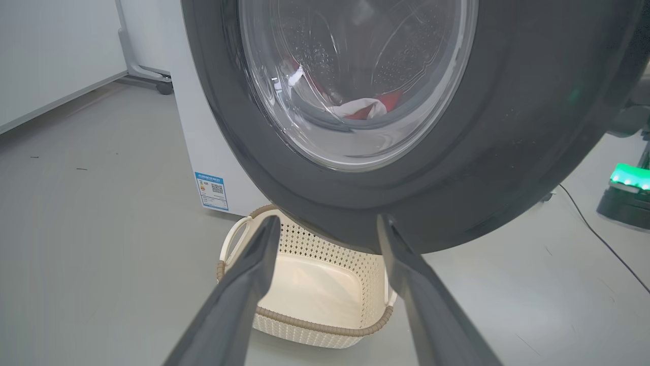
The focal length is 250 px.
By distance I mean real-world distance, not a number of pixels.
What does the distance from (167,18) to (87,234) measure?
1.412 feet

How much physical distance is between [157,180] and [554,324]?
113.0cm

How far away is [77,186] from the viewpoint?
530 mm

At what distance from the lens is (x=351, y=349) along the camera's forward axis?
471 millimetres

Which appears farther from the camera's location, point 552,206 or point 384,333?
point 552,206

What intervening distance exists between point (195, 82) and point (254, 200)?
26.4 centimetres

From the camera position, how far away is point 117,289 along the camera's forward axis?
42.1 cm

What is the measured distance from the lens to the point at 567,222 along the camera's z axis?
99.6cm

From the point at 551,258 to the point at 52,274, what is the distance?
135.4 cm

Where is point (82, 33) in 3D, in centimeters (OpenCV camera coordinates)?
(-79.9, -52.5, 75.5)

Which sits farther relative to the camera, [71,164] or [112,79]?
[112,79]

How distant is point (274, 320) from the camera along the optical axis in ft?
1.153

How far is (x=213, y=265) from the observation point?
506mm

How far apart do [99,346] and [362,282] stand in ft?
1.454

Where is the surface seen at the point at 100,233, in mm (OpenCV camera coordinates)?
(-451, 79, 478)

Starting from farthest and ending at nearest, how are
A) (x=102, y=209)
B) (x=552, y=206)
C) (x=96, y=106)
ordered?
(x=552, y=206)
(x=96, y=106)
(x=102, y=209)

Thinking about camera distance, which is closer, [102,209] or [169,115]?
[102,209]

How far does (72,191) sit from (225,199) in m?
0.328

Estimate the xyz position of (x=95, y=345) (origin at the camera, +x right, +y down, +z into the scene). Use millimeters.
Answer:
(-355, 233, 358)

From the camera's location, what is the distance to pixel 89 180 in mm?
548

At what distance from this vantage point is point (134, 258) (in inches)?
18.30

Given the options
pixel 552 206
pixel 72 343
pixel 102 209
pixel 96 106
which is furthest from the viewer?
pixel 552 206

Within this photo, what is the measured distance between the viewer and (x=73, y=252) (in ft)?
1.435
